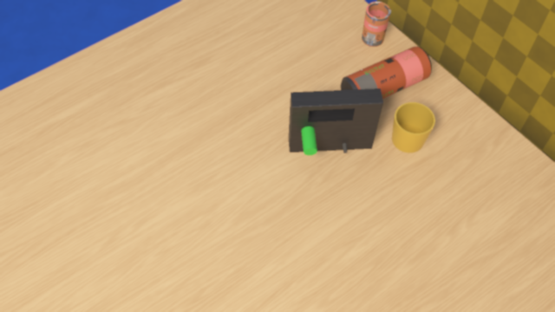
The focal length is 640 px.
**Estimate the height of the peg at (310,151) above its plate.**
3.5 centimeters

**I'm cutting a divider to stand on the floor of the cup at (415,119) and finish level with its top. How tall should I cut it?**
4.4 centimeters

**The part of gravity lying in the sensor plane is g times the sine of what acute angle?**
33°

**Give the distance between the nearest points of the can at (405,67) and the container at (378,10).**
5.0 centimeters

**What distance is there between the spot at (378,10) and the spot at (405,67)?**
12.3 centimeters

